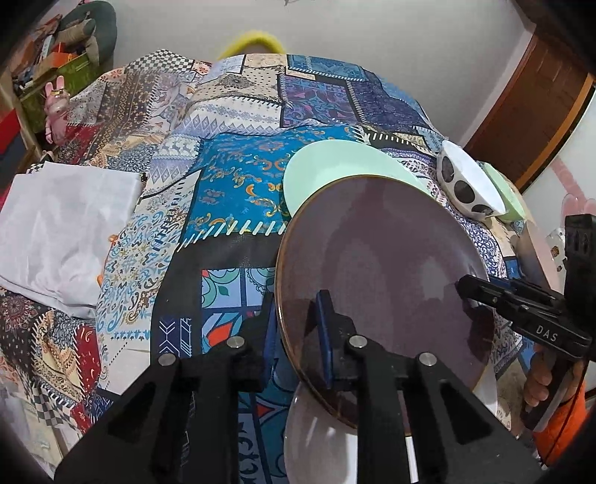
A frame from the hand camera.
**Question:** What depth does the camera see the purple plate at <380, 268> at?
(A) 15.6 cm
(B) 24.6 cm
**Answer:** (A) 15.6 cm

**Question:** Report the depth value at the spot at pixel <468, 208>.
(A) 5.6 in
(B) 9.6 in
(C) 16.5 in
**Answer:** (B) 9.6 in

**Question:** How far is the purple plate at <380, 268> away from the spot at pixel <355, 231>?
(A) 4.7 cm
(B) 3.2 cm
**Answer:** (B) 3.2 cm

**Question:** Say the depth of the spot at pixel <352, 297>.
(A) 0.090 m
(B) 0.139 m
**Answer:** (B) 0.139 m

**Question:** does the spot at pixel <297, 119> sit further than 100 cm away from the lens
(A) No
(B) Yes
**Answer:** (A) No

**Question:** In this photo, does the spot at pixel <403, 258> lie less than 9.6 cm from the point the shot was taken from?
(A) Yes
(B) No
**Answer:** (B) No

